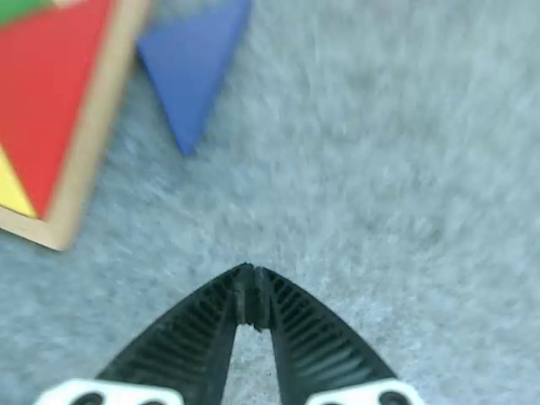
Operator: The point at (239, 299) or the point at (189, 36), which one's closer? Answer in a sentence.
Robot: In the comparison between the point at (189, 36) and the point at (239, 299), the closer to the camera is the point at (239, 299).
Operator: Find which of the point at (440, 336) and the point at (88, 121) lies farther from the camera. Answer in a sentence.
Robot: Between the point at (440, 336) and the point at (88, 121), the object deeper in the scene is the point at (440, 336).
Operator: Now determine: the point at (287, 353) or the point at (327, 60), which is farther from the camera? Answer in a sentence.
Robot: As for the point at (287, 353) and the point at (327, 60), the farther away is the point at (327, 60).
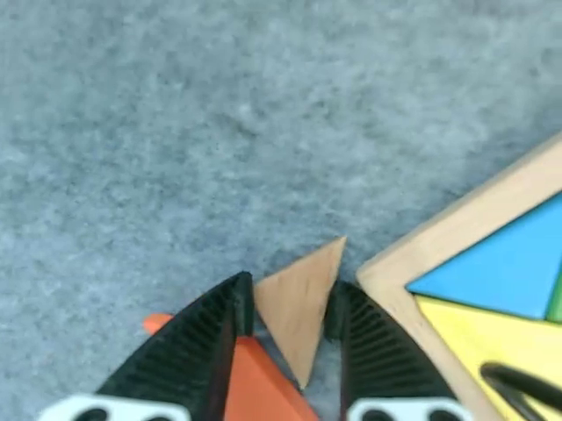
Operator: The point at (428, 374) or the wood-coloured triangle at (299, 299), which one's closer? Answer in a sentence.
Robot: In the comparison between the wood-coloured triangle at (299, 299) and the point at (428, 374), the closer to the camera is the point at (428, 374).
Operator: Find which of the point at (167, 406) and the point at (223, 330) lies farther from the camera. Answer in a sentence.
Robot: Between the point at (167, 406) and the point at (223, 330), the object deeper in the scene is the point at (223, 330).
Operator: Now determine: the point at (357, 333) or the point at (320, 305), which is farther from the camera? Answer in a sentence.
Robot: As for the point at (357, 333) and the point at (320, 305), the farther away is the point at (320, 305).
